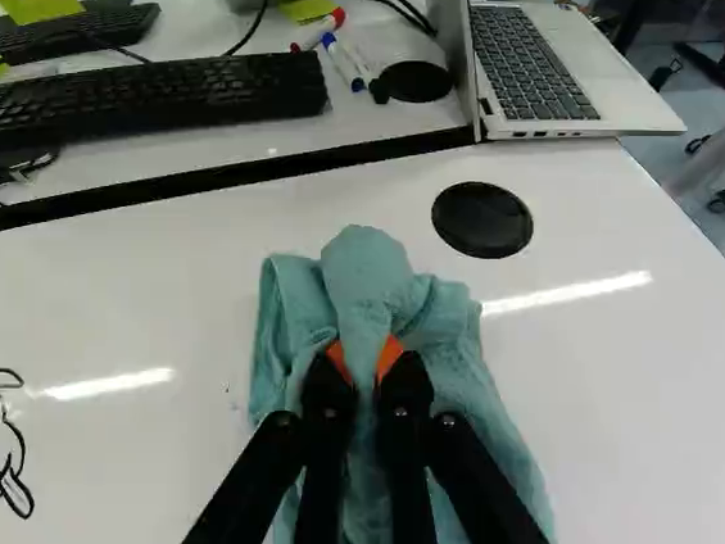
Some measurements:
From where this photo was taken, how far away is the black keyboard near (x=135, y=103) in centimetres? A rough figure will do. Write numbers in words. Thirty-two centimetres
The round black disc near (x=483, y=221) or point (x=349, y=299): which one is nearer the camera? Point (x=349, y=299)
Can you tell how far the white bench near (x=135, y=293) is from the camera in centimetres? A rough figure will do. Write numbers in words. Twenty-four centimetres
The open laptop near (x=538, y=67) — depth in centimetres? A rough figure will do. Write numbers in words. Thirty-eight centimetres
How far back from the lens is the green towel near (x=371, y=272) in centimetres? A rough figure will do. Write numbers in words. Seventeen centimetres
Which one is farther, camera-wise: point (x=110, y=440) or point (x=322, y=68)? Point (x=322, y=68)
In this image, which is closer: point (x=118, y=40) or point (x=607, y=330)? Point (x=607, y=330)
